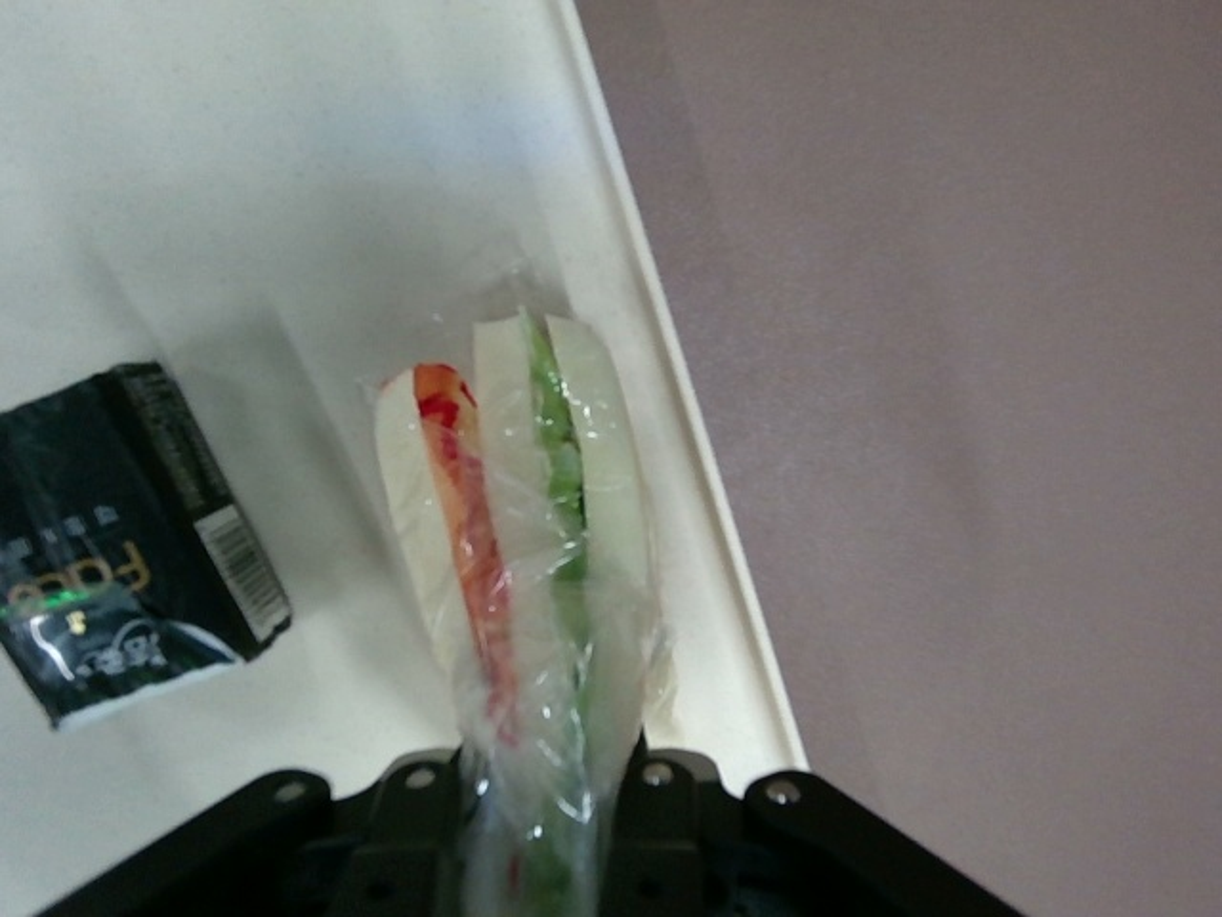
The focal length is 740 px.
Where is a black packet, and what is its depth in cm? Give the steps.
Position in the image: (125, 543)
Endpoints: (53, 394), (168, 681)
Size in pixels = sqrt((168 - 53)^2 + (681 - 394)^2) = 309 px
Real size ≈ 6.8 cm
Depth = focal length * real size / size in pixels = 740 * 6.8 / 309 = 16.3 cm
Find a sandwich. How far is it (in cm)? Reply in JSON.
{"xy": [526, 535], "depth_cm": 14.5}
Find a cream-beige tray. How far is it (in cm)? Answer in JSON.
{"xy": [289, 190], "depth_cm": 17.4}
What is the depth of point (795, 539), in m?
0.198
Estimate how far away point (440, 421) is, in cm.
15.8
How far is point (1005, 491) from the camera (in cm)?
19.8
